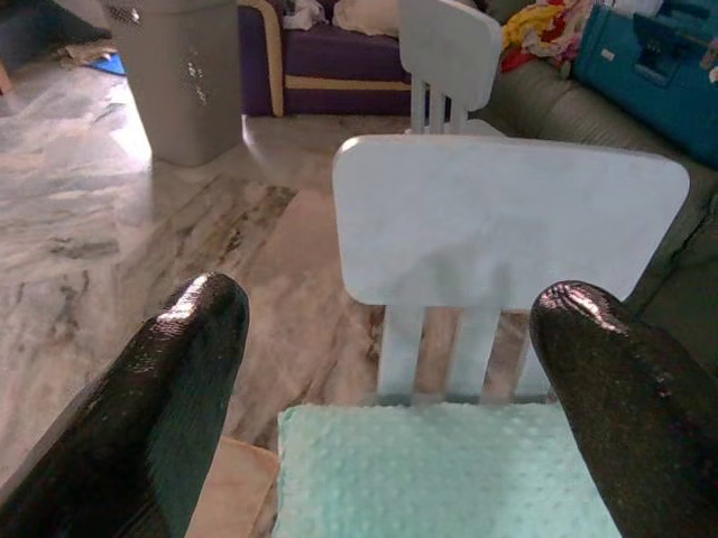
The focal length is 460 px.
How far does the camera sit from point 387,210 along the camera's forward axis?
465 mm

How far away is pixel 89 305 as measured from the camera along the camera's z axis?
1109mm

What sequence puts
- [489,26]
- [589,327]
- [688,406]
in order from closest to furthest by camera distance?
[688,406]
[589,327]
[489,26]

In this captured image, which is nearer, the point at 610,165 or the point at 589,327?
the point at 589,327

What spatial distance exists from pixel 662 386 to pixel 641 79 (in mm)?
1187

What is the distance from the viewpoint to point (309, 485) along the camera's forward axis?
454 mm

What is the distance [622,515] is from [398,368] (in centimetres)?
50.5

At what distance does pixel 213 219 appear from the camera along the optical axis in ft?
4.60

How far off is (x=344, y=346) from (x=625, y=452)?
3.282 ft

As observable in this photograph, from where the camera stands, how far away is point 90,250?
1259 mm

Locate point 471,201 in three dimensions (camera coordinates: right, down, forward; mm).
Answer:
(108, -66, 466)

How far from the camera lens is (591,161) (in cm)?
45.5

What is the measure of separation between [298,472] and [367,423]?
3.60 inches

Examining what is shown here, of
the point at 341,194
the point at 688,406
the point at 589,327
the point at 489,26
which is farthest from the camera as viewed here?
the point at 489,26

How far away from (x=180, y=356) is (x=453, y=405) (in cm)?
51.8

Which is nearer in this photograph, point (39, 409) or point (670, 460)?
point (670, 460)

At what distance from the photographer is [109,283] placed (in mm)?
1169

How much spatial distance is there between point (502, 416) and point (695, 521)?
0.50 m

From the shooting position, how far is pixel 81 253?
1249 millimetres

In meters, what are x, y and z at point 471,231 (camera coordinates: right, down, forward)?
(0.112, -0.036, 0.480)

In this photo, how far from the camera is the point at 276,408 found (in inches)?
36.70

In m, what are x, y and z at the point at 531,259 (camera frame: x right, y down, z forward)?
(0.181, -0.007, 0.498)

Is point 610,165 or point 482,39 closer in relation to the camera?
point 610,165
